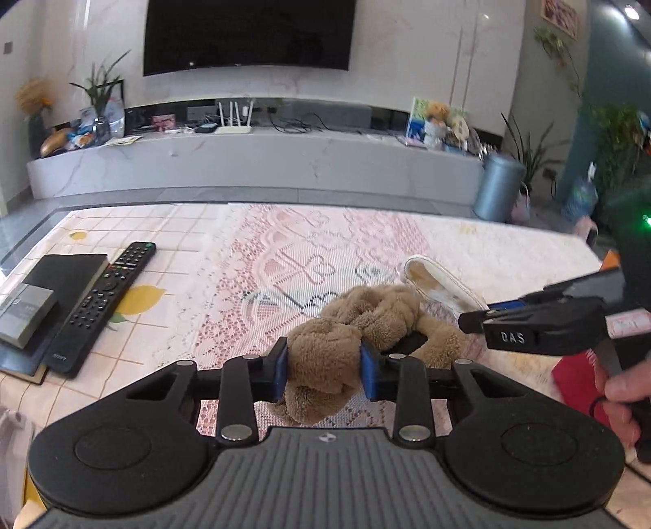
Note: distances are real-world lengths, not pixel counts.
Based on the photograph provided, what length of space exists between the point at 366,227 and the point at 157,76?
1.784 m

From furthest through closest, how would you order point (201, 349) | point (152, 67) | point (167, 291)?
1. point (152, 67)
2. point (167, 291)
3. point (201, 349)

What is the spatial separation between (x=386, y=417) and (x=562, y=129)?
8.571ft

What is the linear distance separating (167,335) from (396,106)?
5.954 ft

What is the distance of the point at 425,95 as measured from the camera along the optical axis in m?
1.566

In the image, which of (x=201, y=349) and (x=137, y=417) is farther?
(x=201, y=349)

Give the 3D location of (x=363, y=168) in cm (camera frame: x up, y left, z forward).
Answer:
(56.9, -20.4, 159.7)

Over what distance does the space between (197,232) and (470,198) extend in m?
1.762

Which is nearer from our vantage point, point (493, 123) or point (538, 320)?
point (538, 320)

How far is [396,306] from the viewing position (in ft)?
0.560

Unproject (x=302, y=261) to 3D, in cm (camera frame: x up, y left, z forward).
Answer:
(1.3, 3.0, 37.5)

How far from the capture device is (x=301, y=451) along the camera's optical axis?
2.24 inches

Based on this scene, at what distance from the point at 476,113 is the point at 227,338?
205.9 centimetres

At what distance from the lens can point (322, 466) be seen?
0.053 metres

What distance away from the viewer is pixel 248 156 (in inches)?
58.99

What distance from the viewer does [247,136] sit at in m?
1.434

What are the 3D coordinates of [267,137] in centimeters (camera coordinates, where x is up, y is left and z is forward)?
(69.7, 30.5, 144.9)

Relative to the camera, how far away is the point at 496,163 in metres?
1.441

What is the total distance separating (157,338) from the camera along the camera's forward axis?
0.254m

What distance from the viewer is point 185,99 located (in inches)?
57.86

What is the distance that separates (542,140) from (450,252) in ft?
7.078

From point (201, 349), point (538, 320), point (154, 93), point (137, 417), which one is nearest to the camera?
point (137, 417)
